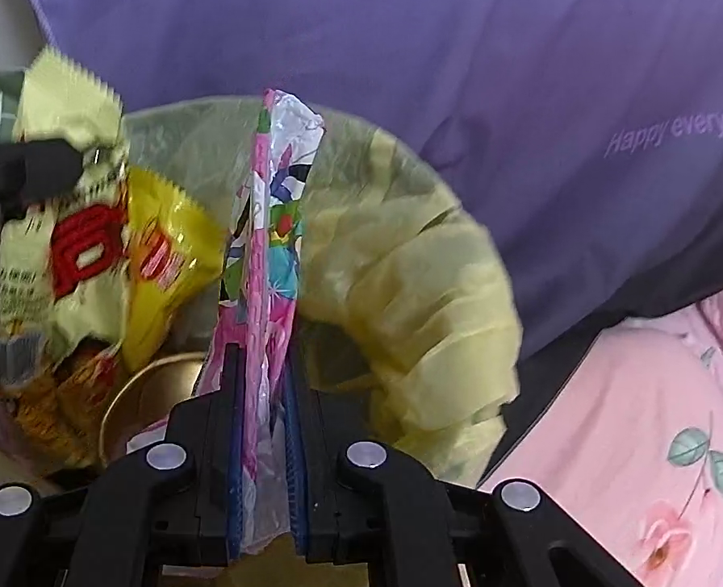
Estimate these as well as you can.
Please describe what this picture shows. A black two-jawed gripper holds a colourful wrapper above a container with a translucent yellow liner, with other packets to the left and purple and pink floral material nearby.
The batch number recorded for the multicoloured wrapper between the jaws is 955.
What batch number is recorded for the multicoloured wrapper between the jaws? Batch number 955
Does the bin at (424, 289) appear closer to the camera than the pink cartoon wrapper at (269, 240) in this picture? No.
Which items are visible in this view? Gripper, wrappers, lined bin, purple material, floral fabric
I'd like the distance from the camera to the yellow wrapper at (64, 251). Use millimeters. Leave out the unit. 133
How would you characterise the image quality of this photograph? The image is somewhat soft and grainy, although the main items remain discernible.
